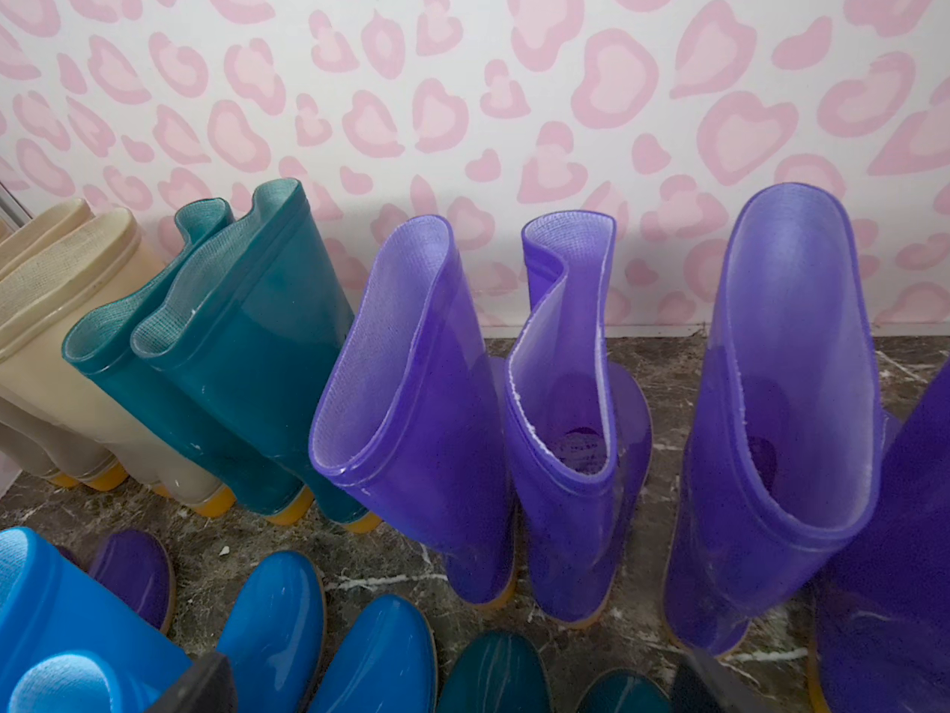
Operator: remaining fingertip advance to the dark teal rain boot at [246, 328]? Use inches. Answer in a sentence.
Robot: Ignoring sideways offset, the dark teal rain boot at [246, 328] is ahead of the fingertips along the gripper's pointing direction by 9.7 inches.
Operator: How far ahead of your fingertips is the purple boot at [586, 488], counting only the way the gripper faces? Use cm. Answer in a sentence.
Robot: Projected onto the approach axis, the distance from the fingertips to the purple boot at [586, 488] comes to 8.9 centimeters.
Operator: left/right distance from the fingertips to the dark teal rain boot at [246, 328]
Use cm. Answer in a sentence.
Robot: To line the gripper up with the dark teal rain boot at [246, 328], it needs to move 13.3 centimeters to the left.
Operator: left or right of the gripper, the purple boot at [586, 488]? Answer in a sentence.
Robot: To grasp the purple boot at [586, 488], the jaws have to slide right.
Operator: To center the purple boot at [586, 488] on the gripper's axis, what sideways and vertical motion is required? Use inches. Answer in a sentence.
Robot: To line the gripper up with the purple boot at [586, 488] in its own frame, it should move 2.0 inches to the right and 1.0 inches down.
